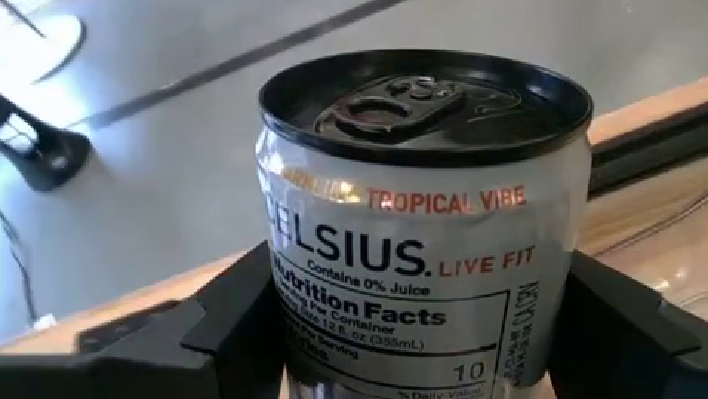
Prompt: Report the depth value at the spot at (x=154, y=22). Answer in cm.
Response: 203.5 cm.

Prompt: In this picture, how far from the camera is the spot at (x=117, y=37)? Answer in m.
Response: It's 2.061 m away.

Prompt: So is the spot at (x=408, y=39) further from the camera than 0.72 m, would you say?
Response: Yes

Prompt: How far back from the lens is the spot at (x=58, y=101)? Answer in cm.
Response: It's roughly 196.6 cm from the lens.

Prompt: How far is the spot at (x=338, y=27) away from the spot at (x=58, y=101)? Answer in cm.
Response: roughly 119.6 cm

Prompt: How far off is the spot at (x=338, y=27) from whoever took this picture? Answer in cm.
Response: Depth: 167.8 cm.

